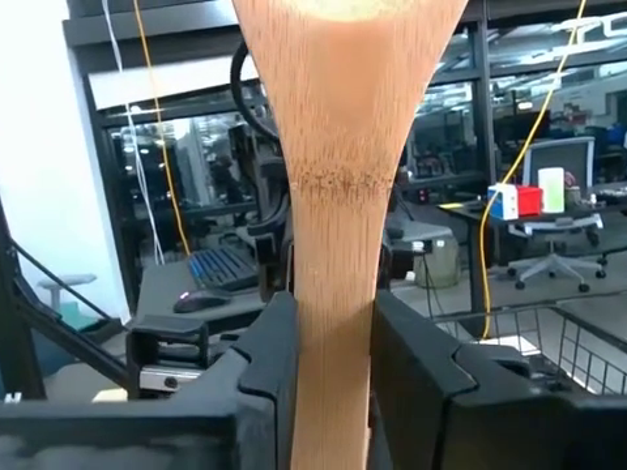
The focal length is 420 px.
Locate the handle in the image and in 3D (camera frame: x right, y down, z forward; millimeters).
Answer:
[337,248], at (5, 3, 91)

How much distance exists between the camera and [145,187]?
11.607ft

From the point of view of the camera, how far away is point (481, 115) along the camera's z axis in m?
3.552

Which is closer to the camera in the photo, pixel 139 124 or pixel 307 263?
pixel 307 263

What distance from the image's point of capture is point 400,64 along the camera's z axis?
83mm

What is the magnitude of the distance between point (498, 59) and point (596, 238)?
1.726 meters

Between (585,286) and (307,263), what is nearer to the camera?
(307,263)

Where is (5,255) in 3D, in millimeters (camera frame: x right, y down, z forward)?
(-395, 26, 520)

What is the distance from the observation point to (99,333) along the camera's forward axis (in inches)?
126.42

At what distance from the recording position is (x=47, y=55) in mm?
3155

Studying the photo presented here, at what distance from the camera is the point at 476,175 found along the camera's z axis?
3.579 m

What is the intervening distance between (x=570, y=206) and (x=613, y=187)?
2.137 ft

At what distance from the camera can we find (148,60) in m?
3.270

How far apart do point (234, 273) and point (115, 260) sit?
9.402 feet

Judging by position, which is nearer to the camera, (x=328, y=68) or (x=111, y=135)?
(x=328, y=68)

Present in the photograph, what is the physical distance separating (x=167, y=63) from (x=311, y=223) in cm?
374.8

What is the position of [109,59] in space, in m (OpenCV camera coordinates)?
(-1.665, -1.430, 3.343)

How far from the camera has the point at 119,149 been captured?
3.487m
